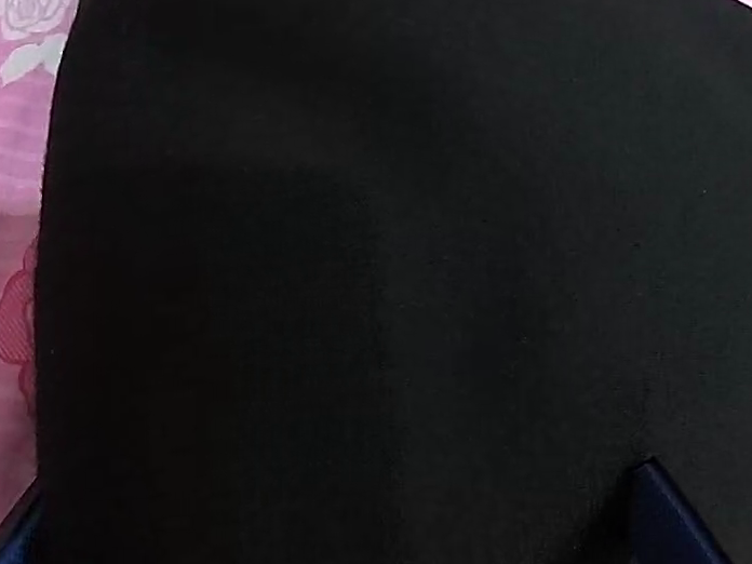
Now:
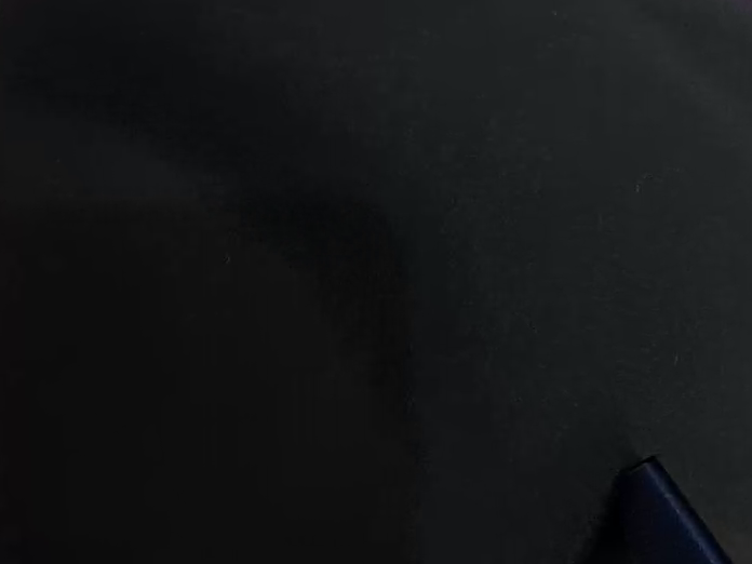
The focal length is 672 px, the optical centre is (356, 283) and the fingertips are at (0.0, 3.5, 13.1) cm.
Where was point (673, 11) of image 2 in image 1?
[728, 33]
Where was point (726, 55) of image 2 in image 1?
out of view
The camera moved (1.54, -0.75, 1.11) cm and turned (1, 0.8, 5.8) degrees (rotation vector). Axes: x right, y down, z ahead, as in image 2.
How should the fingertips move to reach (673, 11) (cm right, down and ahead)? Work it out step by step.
Same point in image 1: (728, 33)
Lens distortion: too large to triangulate
Depth by eye ≈ 14.5 cm
Right of the camera ≈ 7.9 cm
Down from the camera ≈ -6.8 cm
From the fingertips = (right, down, depth) - fingertips = (7.9, -6.8, 14.5) - (0.0, 3.5, 13.1) = (7.9, -10.3, 1.4) cm
Between the fingers? no
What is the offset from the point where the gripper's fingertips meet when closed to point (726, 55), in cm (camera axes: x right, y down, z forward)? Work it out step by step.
Same point in image 1: out of view, so can't triangulate
Depth by eye ≈ 14.8 cm
Right of the camera ≈ 9.6 cm
Down from the camera ≈ -5.9 cm
From the fingertips = (right, down, depth) - fingertips = (9.6, -5.9, 14.8) - (0.0, 3.5, 13.1) = (9.6, -9.4, 1.7) cm
Between the fingers? no
